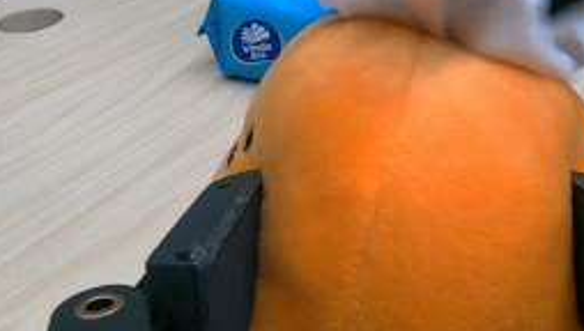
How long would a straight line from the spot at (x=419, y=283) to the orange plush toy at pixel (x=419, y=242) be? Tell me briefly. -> About 0.006 meters apart.
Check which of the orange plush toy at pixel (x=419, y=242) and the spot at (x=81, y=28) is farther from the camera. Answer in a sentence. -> I think the spot at (x=81, y=28).
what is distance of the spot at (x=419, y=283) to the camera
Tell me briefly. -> Close to 0.074 meters.
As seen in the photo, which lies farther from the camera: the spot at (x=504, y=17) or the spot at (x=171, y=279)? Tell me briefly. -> The spot at (x=504, y=17), I'd say.
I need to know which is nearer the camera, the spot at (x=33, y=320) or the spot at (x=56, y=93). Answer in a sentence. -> Pretty sure it's the spot at (x=33, y=320).
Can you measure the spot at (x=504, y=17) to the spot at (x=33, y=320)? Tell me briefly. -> ~0.203 meters
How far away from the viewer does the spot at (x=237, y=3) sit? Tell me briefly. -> About 0.307 meters from the camera.
